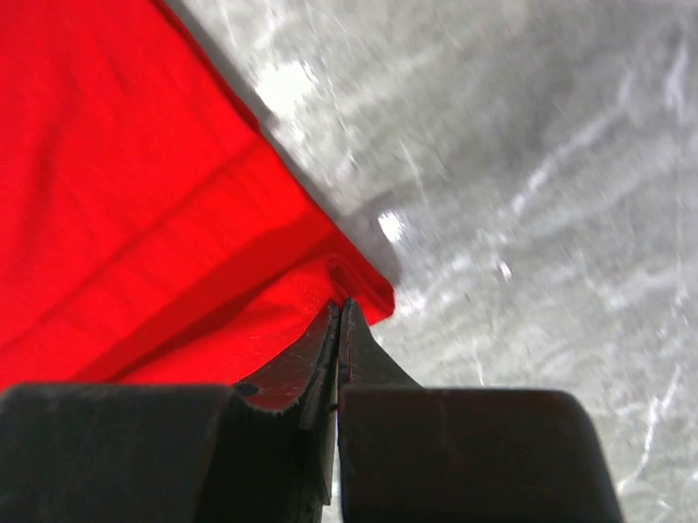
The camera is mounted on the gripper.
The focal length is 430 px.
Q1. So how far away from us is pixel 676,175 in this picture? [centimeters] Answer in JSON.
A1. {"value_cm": 16.2}

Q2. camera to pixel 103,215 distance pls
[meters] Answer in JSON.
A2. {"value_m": 0.199}

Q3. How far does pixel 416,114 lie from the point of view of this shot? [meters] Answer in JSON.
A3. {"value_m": 0.164}

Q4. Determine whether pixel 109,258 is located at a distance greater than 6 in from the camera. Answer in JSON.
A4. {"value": true}

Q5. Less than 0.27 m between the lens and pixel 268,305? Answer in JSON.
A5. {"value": true}

